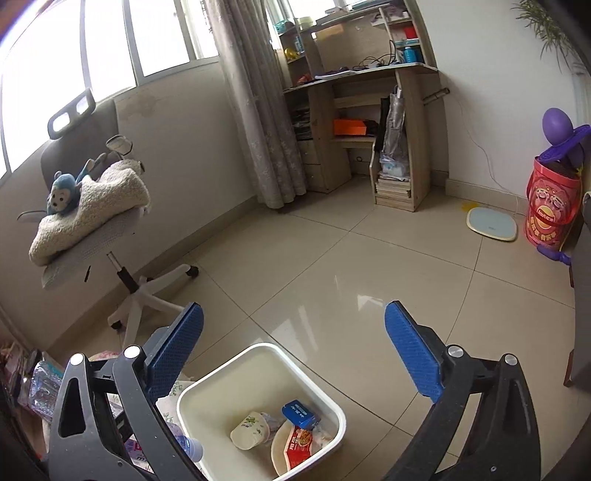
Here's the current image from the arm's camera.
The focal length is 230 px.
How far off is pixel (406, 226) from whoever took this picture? 94.6 centimeters.
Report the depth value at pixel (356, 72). 77.9 centimeters.
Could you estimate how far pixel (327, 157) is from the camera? 136.5 centimeters.
